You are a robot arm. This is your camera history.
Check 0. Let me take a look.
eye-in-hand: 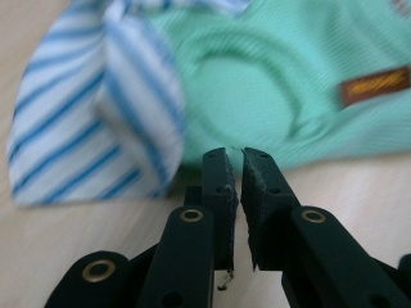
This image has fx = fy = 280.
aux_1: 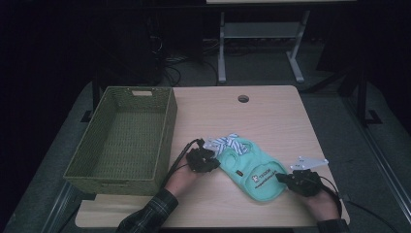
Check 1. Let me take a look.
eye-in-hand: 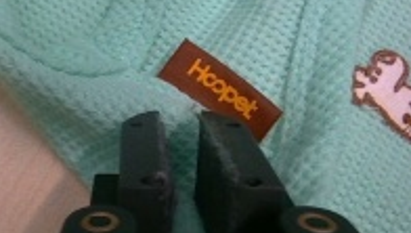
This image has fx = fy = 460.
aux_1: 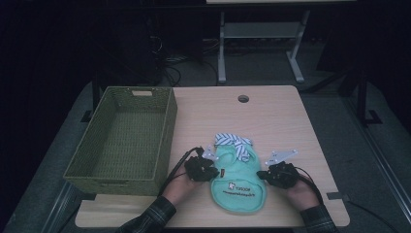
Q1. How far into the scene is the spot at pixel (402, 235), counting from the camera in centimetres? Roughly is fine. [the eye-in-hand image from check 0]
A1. 12

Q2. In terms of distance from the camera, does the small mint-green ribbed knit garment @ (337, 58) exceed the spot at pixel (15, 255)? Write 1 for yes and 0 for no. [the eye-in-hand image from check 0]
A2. 1

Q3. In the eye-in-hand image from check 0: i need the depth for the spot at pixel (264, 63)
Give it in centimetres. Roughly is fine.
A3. 14

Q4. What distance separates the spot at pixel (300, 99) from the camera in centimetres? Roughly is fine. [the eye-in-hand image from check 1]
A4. 10

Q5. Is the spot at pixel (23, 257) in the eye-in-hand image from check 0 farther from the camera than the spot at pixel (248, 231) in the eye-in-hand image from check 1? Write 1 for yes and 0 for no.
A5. 1

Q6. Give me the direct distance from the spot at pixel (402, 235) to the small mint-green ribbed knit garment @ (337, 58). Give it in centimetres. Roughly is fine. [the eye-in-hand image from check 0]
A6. 9

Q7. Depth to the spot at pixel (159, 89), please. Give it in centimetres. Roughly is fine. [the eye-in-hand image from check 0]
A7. 12

